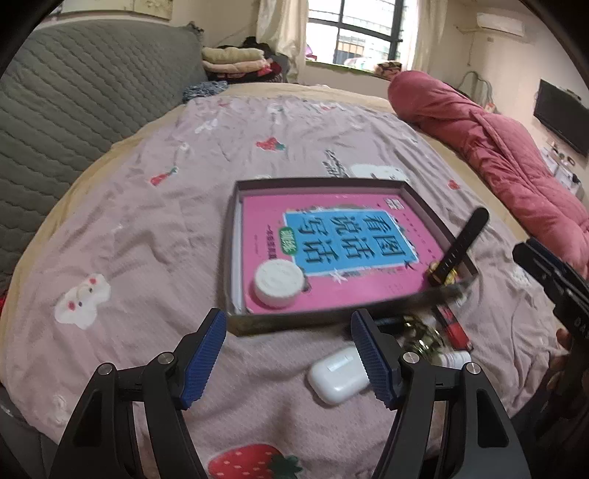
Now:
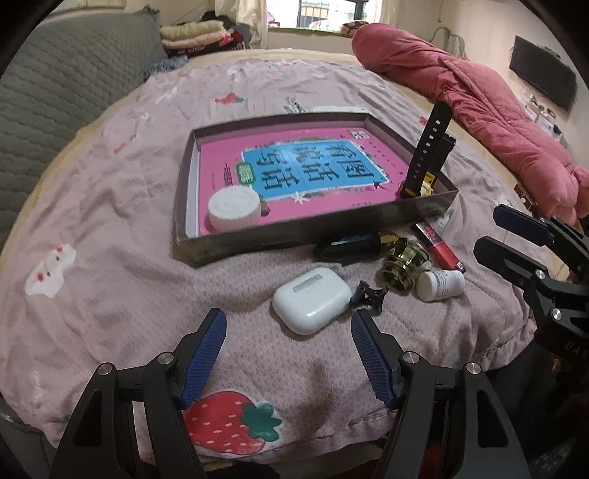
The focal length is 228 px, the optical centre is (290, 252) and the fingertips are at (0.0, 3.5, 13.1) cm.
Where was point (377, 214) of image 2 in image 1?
[405, 300]
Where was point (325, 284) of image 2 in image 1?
[354, 364]
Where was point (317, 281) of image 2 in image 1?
[347, 360]
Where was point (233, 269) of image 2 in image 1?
[278, 346]
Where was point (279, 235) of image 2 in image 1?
[319, 318]
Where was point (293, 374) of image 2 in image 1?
[318, 435]
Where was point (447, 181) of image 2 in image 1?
[470, 264]
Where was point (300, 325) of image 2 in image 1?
[329, 396]
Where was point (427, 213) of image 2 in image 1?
[448, 293]
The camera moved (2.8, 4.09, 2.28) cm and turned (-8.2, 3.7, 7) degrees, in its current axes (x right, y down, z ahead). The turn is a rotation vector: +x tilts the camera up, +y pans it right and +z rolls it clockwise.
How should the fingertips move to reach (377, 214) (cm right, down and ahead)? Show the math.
Same point in image 1: (405, 300)
Lens distortion: too large to triangulate
Depth ≈ 19.6 cm
Right of the camera ≈ 8.0 cm
Down from the camera ≈ -3.5 cm
Offset = (right, down, depth) - fingertips = (8.0, -3.5, 19.6) - (0.0, 3.5, 13.1) = (8.0, -7.0, 6.5) cm
Would the fingertips close on that exact spot? no
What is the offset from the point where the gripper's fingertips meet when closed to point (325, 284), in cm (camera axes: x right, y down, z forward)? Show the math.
Same point in image 1: (354, 364)
Lens distortion: too large to triangulate
Depth ≈ 17.1 cm
Right of the camera = (x - centre x) · depth / focal length = (325 - 290) · 17.1 / 228 = 2.6 cm
Down from the camera = (y - centre y) · depth / focal length = (284 - 252) · 17.1 / 228 = 2.4 cm
Offset = (right, down, depth) - fingertips = (2.6, 2.4, 17.1) - (0.0, 3.5, 13.1) = (2.6, -1.1, 4.0) cm
Would the fingertips close on that exact spot? no
